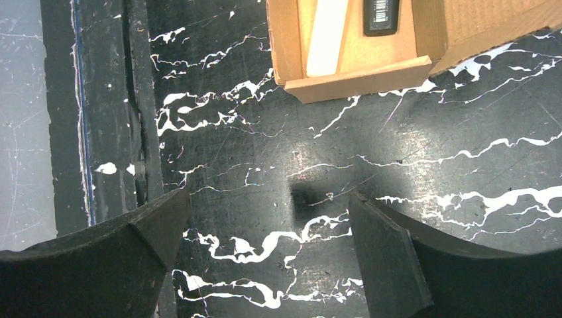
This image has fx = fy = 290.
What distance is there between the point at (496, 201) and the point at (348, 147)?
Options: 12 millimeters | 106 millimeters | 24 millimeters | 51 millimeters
106 millimeters

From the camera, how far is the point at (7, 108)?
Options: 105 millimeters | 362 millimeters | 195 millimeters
362 millimeters

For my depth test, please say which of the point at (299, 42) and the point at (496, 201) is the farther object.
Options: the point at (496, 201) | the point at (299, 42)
the point at (299, 42)

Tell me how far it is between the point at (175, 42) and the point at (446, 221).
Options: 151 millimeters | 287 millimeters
287 millimeters

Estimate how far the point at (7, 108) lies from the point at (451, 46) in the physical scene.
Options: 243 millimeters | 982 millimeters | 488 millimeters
488 millimeters

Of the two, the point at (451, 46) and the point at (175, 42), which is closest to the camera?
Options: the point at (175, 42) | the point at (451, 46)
the point at (451, 46)

